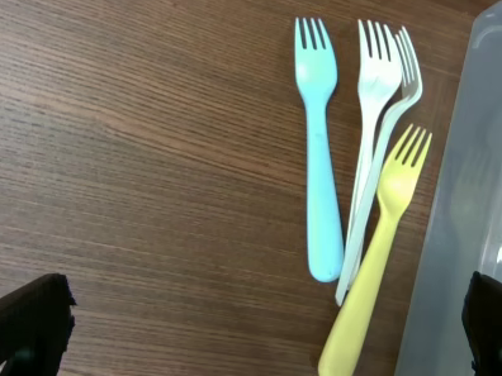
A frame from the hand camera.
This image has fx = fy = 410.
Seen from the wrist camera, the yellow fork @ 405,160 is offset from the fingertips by 8 cm right.
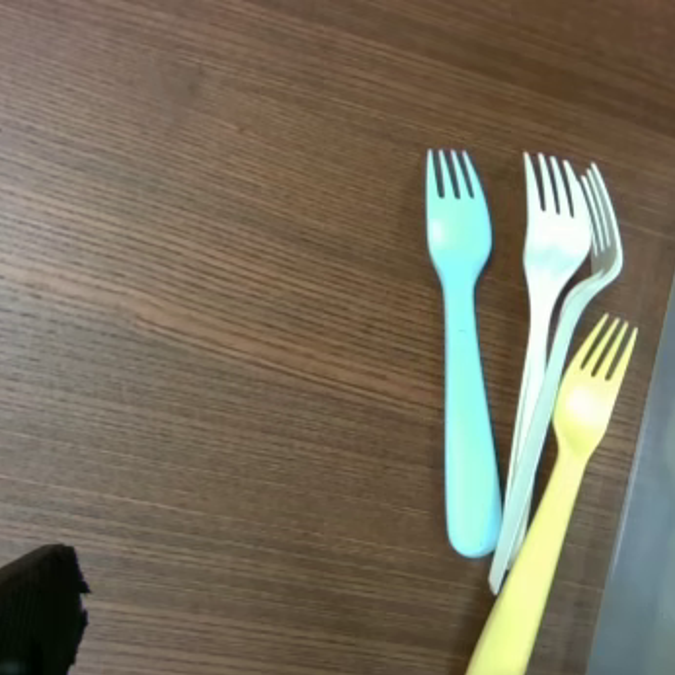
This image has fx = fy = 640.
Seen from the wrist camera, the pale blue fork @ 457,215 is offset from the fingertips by 3 cm right.
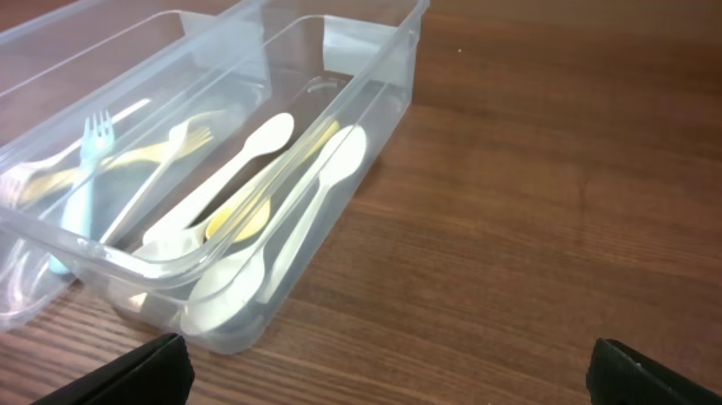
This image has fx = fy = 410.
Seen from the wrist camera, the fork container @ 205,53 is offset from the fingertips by 14 cm left.
